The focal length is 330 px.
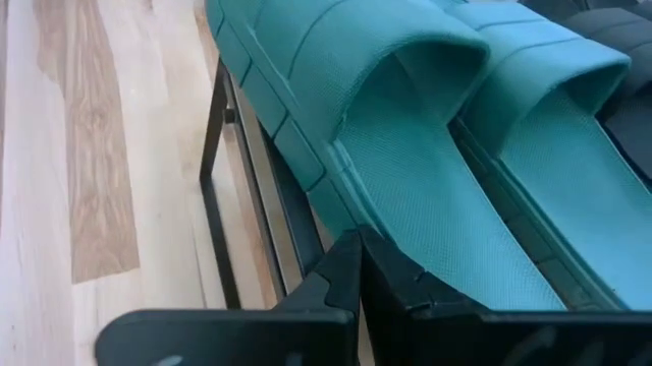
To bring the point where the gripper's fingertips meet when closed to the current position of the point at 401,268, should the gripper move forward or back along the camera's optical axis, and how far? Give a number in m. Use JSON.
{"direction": "back", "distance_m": 0.033}

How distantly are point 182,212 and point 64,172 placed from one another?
0.342 ft

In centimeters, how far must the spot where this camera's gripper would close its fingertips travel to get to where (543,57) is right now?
10.4

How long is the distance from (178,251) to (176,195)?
2.03 inches

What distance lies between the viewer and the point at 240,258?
11.31 inches

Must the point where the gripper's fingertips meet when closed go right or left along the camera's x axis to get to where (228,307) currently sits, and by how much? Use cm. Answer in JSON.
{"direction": "left", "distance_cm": 9.1}

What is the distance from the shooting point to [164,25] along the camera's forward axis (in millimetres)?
378

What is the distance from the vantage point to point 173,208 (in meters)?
0.291

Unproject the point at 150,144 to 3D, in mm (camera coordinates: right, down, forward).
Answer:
(-168, -38, 312)

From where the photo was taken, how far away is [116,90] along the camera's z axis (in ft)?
1.073

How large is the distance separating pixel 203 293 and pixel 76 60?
269 millimetres

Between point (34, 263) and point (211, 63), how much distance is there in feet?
0.817

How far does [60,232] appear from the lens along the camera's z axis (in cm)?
26.1

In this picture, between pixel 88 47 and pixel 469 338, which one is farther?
pixel 88 47

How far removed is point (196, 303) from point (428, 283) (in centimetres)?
24.3

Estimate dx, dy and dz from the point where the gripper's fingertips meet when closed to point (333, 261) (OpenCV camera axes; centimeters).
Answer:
(-0.9, 0.0, -3.0)

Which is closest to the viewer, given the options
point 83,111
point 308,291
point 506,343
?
point 506,343

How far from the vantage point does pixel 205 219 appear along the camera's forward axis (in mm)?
294

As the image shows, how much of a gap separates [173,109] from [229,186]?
103 mm

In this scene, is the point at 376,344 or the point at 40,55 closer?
the point at 376,344

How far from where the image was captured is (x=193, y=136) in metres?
0.327

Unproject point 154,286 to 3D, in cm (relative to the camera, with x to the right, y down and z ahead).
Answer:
(-13.7, 8.1, 26.2)

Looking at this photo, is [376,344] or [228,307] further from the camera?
[228,307]

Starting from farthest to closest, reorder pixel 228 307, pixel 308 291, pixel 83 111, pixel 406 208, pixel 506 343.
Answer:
pixel 83 111 > pixel 228 307 > pixel 406 208 > pixel 308 291 > pixel 506 343

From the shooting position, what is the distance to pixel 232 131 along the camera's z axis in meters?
0.339

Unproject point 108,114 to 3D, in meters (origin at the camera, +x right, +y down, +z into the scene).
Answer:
(-0.209, -0.068, 0.314)

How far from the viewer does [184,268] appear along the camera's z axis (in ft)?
0.894
